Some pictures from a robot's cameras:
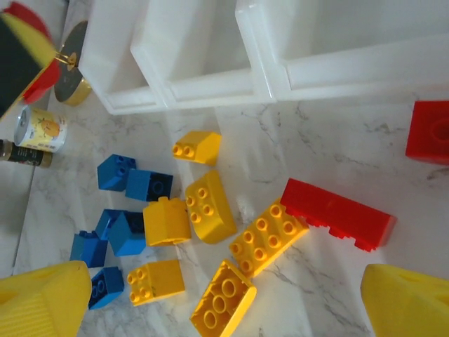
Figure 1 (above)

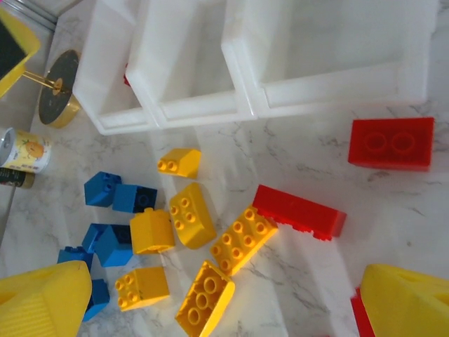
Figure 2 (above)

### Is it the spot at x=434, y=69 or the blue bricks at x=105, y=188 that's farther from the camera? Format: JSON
{"value": "blue bricks at x=105, y=188"}

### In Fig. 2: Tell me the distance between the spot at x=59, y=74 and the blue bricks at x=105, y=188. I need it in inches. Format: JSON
{"value_in": 12.8}

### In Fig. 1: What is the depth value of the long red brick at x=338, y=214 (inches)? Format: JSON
{"value_in": 6.4}

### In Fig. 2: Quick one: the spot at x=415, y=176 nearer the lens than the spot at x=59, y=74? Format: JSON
{"value": true}

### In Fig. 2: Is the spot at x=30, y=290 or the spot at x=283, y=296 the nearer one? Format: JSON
{"value": "spot at x=30, y=290"}

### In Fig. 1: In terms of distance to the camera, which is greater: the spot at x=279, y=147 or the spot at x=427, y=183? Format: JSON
{"value": "spot at x=279, y=147"}

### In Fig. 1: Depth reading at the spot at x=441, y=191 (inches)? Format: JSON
{"value_in": 6.3}

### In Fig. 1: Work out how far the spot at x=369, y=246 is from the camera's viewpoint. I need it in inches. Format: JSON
{"value_in": 6.0}

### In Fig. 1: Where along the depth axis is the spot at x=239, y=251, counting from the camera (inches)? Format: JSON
{"value_in": 8.8}

